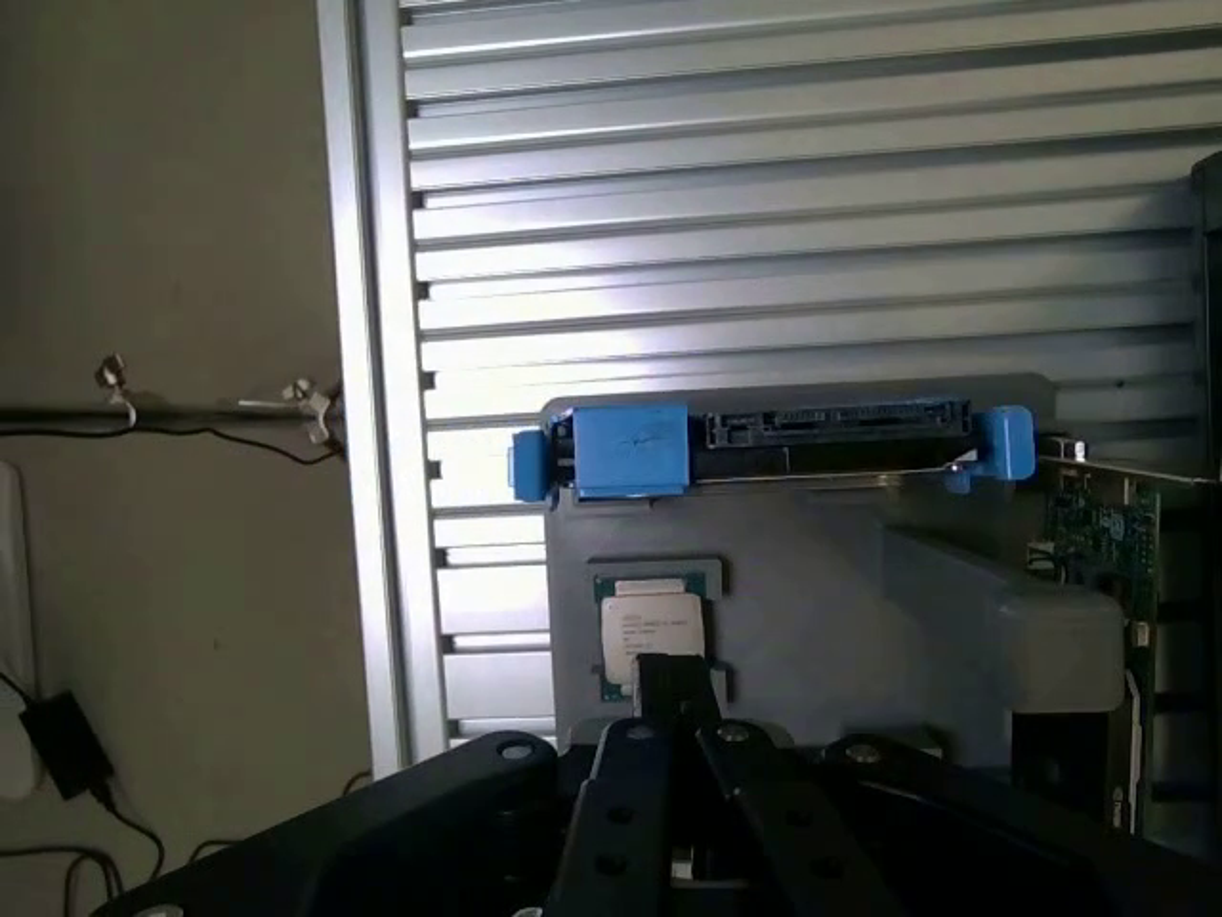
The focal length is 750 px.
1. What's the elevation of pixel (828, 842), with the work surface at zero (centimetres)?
about 25.0 centimeters
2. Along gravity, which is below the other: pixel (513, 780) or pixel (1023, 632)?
pixel (1023, 632)
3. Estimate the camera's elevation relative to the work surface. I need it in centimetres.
about 32.9 centimeters
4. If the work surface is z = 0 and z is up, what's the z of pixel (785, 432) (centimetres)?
about 15.6 centimeters
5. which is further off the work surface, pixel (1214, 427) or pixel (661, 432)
pixel (661, 432)
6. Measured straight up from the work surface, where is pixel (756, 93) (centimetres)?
about 0.0 centimeters
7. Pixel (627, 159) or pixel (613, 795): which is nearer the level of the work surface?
pixel (627, 159)
